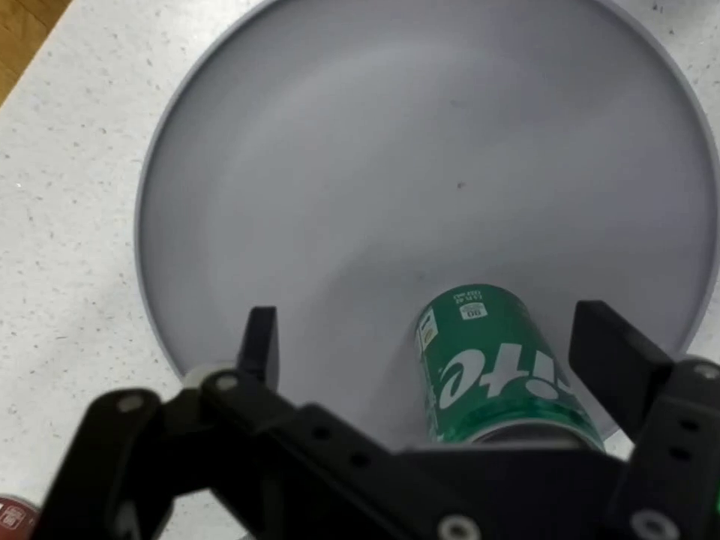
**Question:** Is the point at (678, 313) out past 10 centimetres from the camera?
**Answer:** yes

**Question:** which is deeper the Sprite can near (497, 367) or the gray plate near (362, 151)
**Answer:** gray plate

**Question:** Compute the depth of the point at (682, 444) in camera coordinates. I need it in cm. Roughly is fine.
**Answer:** 9

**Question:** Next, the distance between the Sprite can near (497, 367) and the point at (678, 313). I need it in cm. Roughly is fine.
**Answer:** 13

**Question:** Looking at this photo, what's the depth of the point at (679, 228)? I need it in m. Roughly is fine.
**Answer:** 0.26

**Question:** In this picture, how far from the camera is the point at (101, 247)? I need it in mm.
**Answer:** 271

